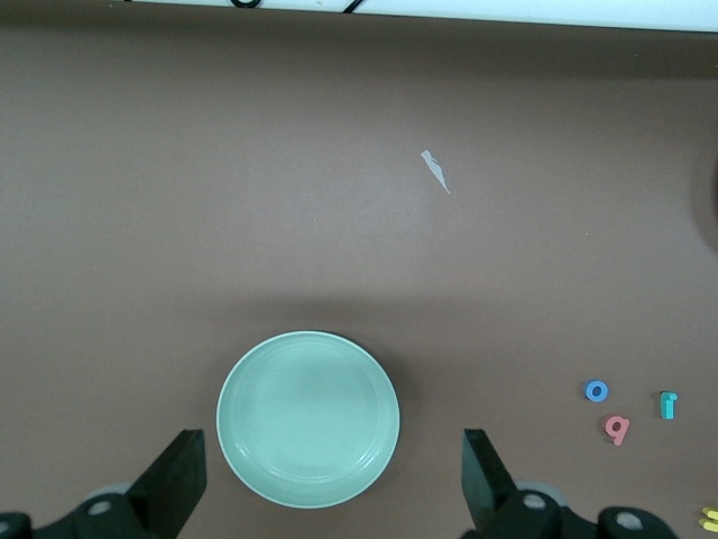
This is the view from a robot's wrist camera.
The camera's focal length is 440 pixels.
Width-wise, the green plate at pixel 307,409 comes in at 20 cm.
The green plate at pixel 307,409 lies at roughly 49 cm from the camera.
